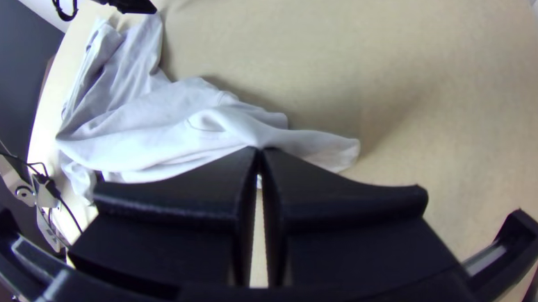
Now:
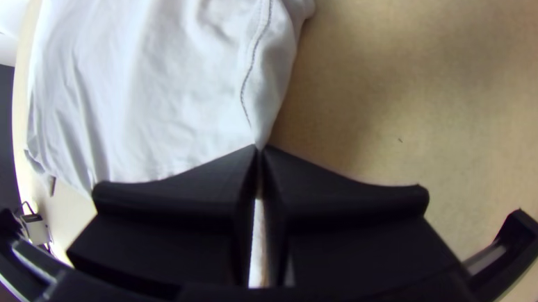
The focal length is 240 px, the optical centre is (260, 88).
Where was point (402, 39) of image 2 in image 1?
[434, 140]
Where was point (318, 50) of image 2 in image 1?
[386, 135]
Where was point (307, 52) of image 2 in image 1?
[380, 134]
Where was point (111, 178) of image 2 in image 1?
hidden
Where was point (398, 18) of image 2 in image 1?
[435, 126]
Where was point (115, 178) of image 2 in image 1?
hidden
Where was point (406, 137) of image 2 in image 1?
hidden
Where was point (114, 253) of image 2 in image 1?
on the gripper
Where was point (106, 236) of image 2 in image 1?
on the gripper
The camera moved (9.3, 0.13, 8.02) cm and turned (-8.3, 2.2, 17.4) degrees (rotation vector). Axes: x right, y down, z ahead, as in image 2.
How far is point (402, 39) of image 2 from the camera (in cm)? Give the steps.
Same point in image 1: (434, 140)
Lens distortion: too large to triangulate
Depth by eye: about 13.9 cm
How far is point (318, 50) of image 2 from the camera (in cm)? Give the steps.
Same point in image 1: (386, 135)
Lens distortion: too large to triangulate
Depth by eye: about 15.8 cm
